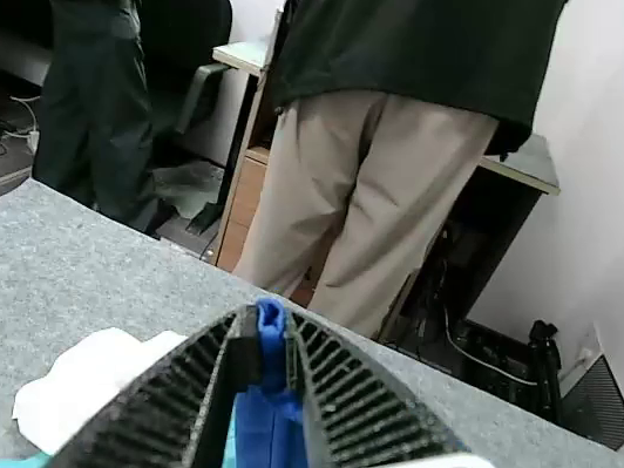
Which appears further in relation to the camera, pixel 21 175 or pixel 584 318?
pixel 21 175

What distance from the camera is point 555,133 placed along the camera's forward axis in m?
1.595

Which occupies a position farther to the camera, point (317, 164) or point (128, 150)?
point (128, 150)

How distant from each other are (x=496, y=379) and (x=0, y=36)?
2.408 metres

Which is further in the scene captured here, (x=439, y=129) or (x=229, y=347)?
(x=439, y=129)

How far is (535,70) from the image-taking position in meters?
0.749

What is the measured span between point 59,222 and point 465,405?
22.41 inches

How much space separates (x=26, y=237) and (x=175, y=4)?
1.587 meters

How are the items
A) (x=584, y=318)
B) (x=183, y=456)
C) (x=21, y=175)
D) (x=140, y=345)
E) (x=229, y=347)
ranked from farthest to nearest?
1. (x=21, y=175)
2. (x=584, y=318)
3. (x=140, y=345)
4. (x=229, y=347)
5. (x=183, y=456)

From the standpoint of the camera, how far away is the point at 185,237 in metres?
1.825

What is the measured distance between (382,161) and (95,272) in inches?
18.47

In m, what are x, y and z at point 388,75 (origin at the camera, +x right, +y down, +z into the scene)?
(0.107, -0.222, 0.750)

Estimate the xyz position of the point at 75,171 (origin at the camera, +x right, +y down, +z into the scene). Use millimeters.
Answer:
(-752, -198, 1670)

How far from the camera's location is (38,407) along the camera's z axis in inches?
18.68

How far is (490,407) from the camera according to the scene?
1.990 ft

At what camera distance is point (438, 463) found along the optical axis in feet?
0.258

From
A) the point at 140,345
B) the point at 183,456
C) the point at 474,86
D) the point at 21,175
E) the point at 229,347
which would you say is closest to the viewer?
the point at 183,456

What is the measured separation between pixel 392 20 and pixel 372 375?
70.2 cm

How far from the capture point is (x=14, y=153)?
2.079m

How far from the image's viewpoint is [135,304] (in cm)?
61.4

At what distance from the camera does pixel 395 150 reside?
2.778 ft

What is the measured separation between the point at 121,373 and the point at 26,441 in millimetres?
103

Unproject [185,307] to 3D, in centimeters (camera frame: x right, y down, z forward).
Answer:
(-14.9, 8.8, 62.8)
